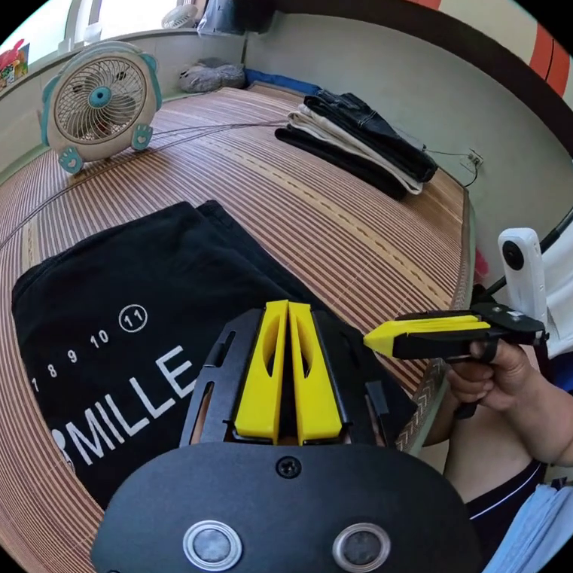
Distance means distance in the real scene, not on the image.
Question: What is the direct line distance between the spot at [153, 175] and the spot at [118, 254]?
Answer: 0.289 m

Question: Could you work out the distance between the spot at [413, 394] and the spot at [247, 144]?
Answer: 0.716 m

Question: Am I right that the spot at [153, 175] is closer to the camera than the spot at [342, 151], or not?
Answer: yes

